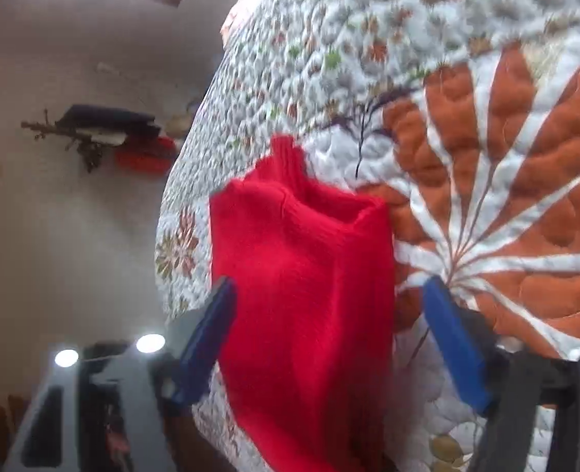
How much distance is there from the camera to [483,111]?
10.1 centimetres

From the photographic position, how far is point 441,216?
12.8 cm

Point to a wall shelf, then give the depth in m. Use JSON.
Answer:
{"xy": [112, 136], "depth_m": 1.928}

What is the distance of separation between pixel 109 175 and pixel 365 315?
2655 millimetres

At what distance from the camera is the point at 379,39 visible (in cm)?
13.3

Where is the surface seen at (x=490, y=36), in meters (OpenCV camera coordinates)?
(0.078, -0.079, 0.088)

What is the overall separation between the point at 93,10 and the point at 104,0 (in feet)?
0.474

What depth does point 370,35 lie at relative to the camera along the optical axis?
13.7cm

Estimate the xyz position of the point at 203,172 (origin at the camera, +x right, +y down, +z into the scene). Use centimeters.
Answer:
(-13.8, -9.6, 47.8)

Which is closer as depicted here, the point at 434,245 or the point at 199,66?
the point at 434,245

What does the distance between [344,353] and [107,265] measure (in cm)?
259.9

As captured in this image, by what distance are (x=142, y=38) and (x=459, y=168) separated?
271.0cm

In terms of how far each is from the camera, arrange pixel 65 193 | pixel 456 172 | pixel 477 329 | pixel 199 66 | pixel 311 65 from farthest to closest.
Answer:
pixel 199 66 > pixel 65 193 > pixel 311 65 > pixel 456 172 > pixel 477 329

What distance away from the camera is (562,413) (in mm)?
47

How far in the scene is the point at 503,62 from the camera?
3.45 inches

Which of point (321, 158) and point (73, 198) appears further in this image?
point (73, 198)

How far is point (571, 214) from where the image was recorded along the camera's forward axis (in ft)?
0.250

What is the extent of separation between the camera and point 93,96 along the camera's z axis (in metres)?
2.128
